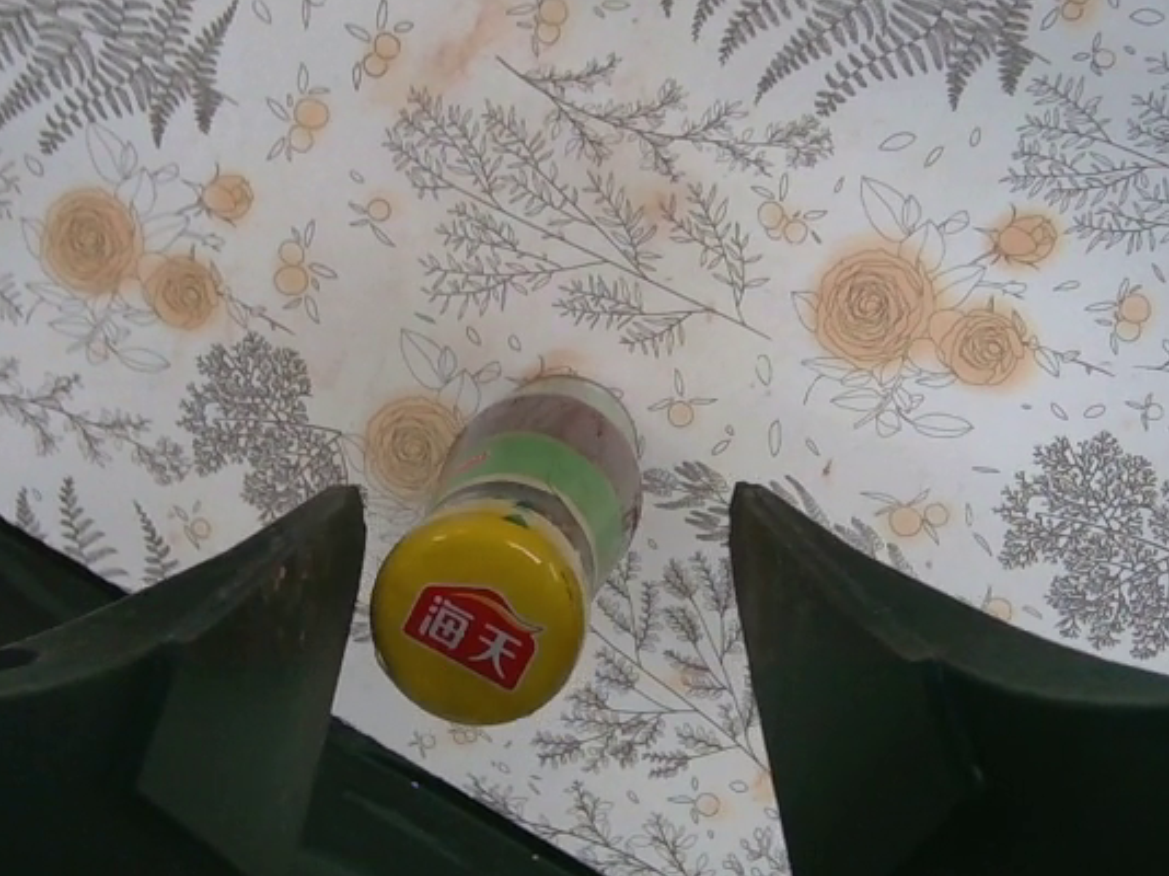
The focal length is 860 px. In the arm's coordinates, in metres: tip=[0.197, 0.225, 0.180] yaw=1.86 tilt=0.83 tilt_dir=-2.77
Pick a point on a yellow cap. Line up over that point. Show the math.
Yellow cap: at (476, 594)
Going straight down, the gripper lands at: (544, 505)
Gap right in the image ≈ -0.008 m
Gap up in the image ≈ -0.008 m
Image right, in the arm's axes = (cos(yaw), sin(yaw)) = (cos(1.86), sin(1.86)) = (-0.285, 0.958)
Image up, in the arm's axes = (-sin(yaw), cos(yaw)) = (-0.958, -0.285)
Move = gap right × image right + gap up × image up = -0.008 × (-0.285, 0.958) + (-0.008) × (-0.958, -0.285) = (0.010, -0.005) m
Goal = tip + move = (0.197, 0.225) + (0.010, -0.005) = (0.207, 0.220) m
Distance to move = √(0.010² + (-0.005)²) = 0.011 m
Already lined up (within 0.02 m)? 0.011 < 0.02, so yes
